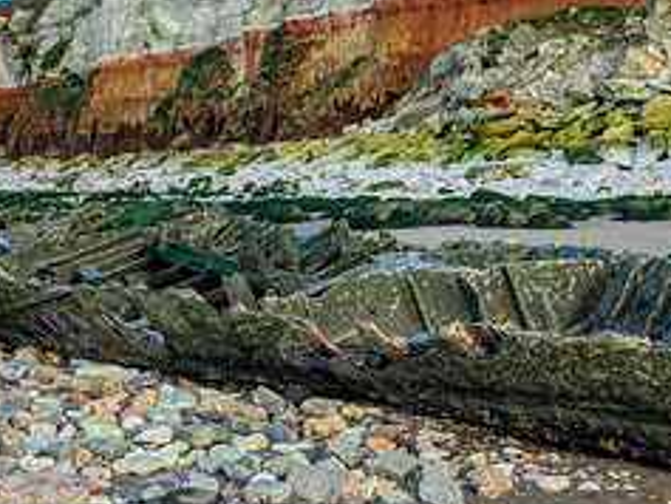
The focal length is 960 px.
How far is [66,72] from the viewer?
46.1 metres

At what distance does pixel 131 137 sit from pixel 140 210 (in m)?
29.7

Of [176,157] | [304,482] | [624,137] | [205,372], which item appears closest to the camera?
[304,482]

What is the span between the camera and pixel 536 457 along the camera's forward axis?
4786 millimetres

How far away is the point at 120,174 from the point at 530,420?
31.8m

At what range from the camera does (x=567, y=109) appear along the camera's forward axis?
1004 inches

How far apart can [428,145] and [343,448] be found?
21.4 metres

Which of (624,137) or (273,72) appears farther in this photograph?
(273,72)

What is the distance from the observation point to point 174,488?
4446mm

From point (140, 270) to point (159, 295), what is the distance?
2982mm

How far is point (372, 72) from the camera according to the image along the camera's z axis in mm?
33847

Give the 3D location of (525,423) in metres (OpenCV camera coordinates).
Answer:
(0.92, 0.83, 4.85)

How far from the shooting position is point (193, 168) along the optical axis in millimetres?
31856

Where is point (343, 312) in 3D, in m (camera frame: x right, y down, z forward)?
(0.05, 0.41, 6.74)

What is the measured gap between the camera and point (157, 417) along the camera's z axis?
18.1 ft

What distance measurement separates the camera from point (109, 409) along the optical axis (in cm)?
573

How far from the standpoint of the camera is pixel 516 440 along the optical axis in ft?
16.4

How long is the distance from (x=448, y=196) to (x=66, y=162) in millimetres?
26149

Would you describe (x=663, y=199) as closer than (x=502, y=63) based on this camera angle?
Yes

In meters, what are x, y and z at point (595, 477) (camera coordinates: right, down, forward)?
(1.16, 1.00, 4.50)

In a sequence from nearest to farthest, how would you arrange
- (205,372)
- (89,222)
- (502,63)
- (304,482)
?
(304,482) → (205,372) → (89,222) → (502,63)

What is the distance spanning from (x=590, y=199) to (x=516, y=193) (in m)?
2.20

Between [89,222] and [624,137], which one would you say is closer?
[89,222]
